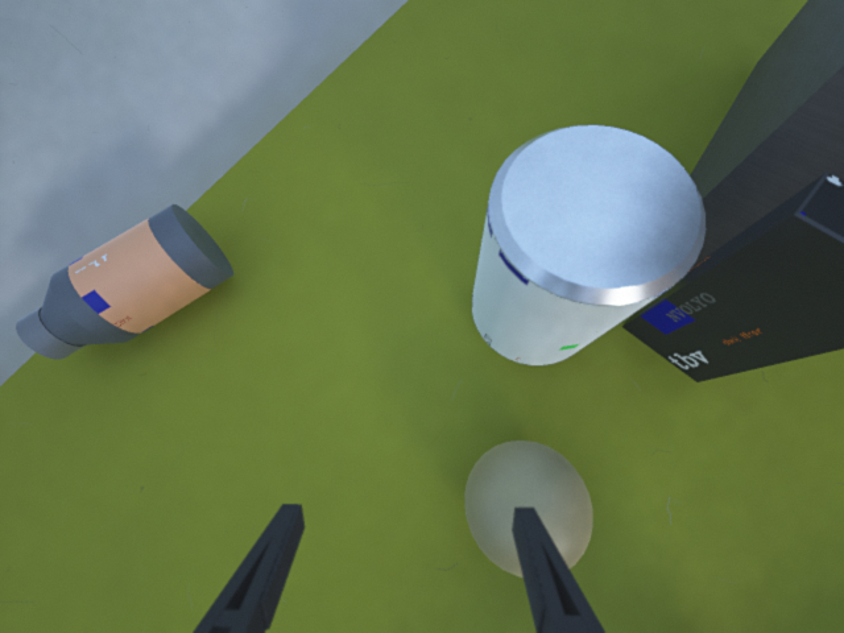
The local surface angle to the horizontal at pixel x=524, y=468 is 38 degrees.
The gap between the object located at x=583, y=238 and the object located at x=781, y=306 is 1.7 centimeters.
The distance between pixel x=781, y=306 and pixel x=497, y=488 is 12.8 centimeters.
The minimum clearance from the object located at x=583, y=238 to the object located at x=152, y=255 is 15.2 centimeters.
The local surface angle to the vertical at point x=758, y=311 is 0 degrees.
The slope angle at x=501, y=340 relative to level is 90 degrees.
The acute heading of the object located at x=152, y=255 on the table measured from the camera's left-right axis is 35 degrees.
